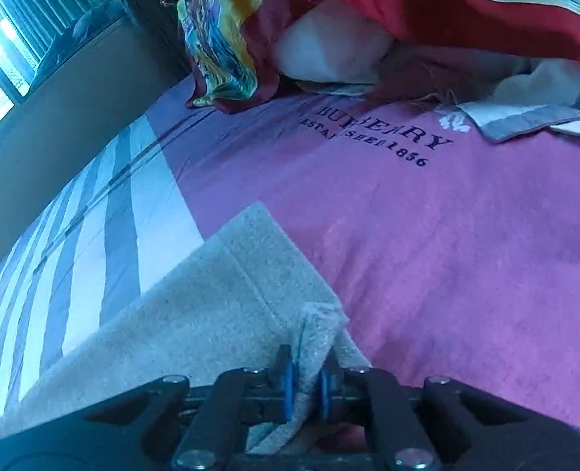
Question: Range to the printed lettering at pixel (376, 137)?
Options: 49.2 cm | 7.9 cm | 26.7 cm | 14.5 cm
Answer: 26.7 cm

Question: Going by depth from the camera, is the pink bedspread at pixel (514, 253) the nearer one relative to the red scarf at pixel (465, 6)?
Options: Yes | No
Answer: Yes

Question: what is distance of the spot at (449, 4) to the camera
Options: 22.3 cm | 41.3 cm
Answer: 22.3 cm

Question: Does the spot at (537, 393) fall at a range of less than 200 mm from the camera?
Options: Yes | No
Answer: Yes

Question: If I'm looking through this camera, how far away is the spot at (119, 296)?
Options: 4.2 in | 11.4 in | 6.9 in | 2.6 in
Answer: 11.4 in

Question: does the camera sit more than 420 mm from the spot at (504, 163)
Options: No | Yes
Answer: No

